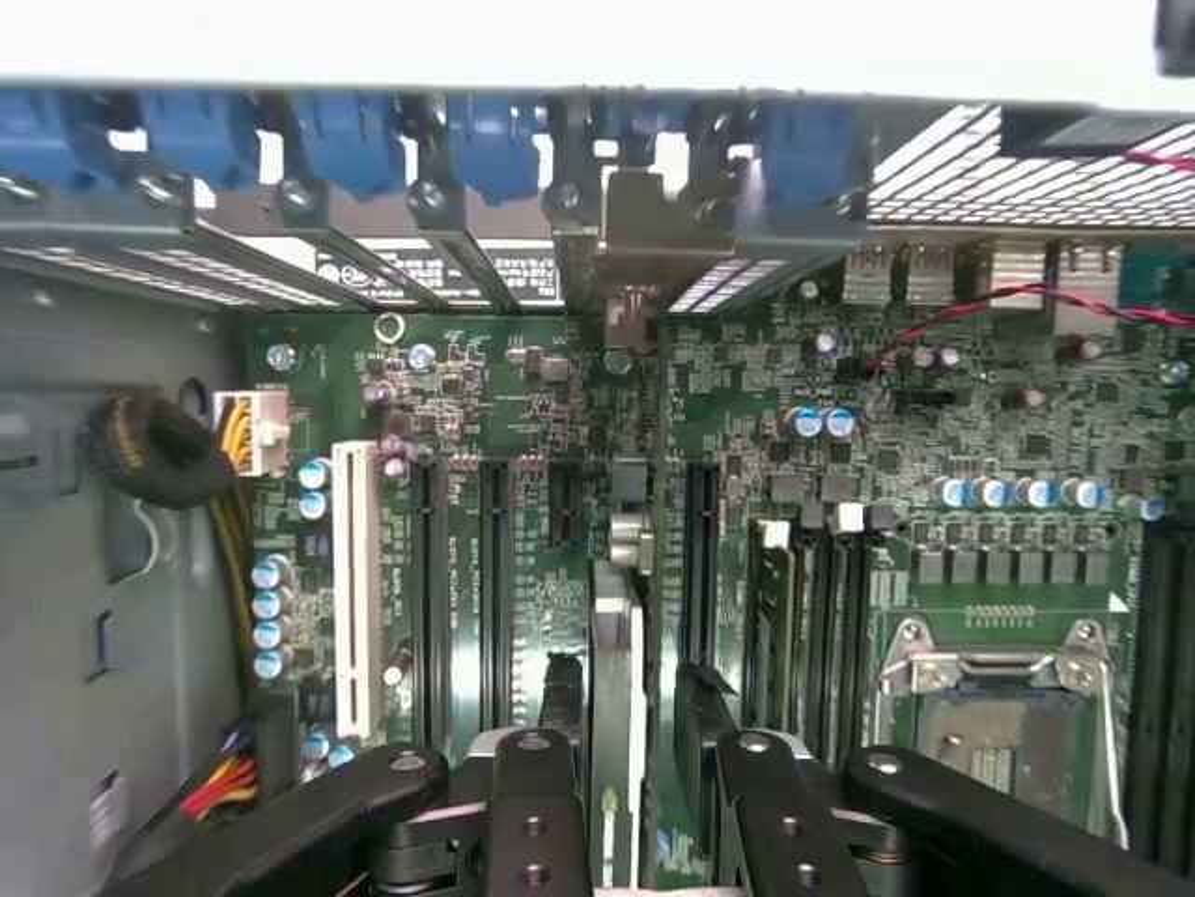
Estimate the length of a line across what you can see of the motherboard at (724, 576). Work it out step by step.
Real span ≈ 27.5 cm
Endpoints: (257, 621), (1144, 536)
Span in pixels = sqrt((1144 - 257)^2 + (621 - 536)^2) = 891 px
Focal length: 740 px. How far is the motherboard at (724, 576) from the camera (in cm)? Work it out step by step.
Depth = focal length * real span / span in pixels = 740 * 27.5 / 891 = 22.8 cm
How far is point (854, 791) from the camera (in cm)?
9.6
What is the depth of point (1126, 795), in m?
0.23
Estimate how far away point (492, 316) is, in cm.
21.9
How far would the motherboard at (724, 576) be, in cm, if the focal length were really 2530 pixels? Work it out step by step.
Depth = focal length * real span / span in pixels = 2530 * 27.5 / 891 = 78.1 cm
